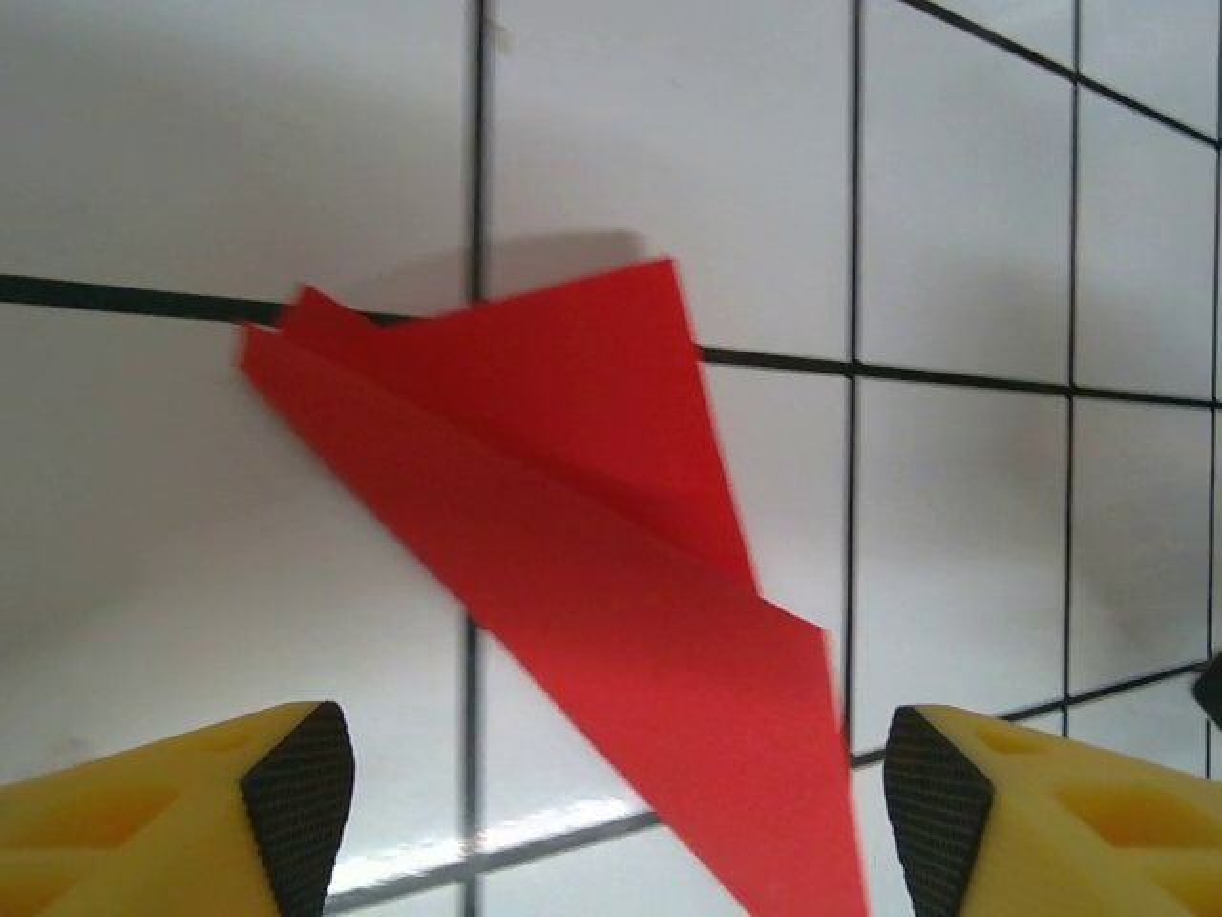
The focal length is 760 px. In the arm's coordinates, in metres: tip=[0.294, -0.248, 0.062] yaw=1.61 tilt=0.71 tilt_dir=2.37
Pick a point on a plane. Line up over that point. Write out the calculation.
Plane: pixel (573, 497)
Where the gripper would land: (462, 649)
Gap right in the picture ≈ 0.018 m
Gap up in the picture ≈ 0.028 m
Picture right, in the arm's axes = (cos(yaw), sin(yaw)) = (cos(1.61), sin(1.61)) = (-0.039, 0.999)
Picture up, in the arm's axes = (-sin(yaw), cos(yaw)) = (-0.999, -0.039)
Move = gap right * picture right + gap up * picture up = 0.018 * (-0.039, 0.999) + 0.028 * (-0.999, -0.039) = (-0.029, 0.017) m
Target = tip + move = (0.294, -0.248) + (-0.029, 0.017) = (0.265, -0.231) m
Length of the move = sqrt((-0.029)^2 + 0.017^2) = 0.034 m
Already lined up (within 0.02 m)? 0.034 >= 0.02, so no
